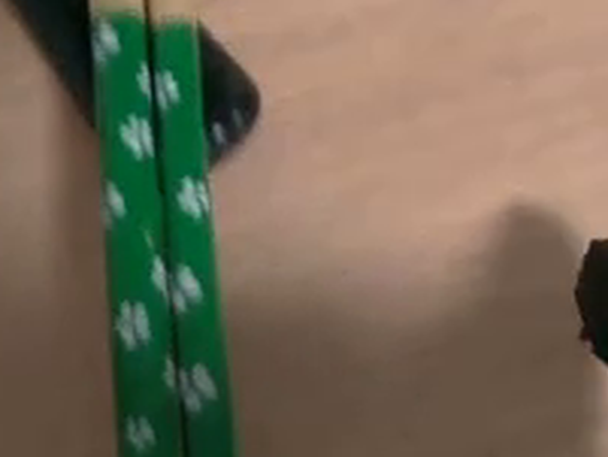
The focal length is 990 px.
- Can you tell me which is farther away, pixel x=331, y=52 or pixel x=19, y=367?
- Pixel x=331, y=52.
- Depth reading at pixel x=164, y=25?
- 6.1 inches.
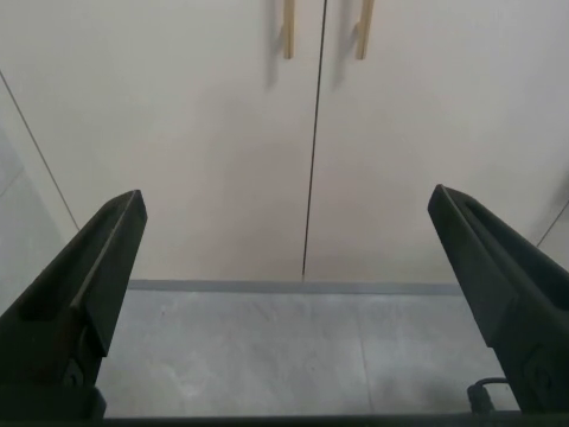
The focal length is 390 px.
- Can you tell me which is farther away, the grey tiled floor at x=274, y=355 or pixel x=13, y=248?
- The grey tiled floor at x=274, y=355.
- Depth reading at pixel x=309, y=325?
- 28.9 inches.
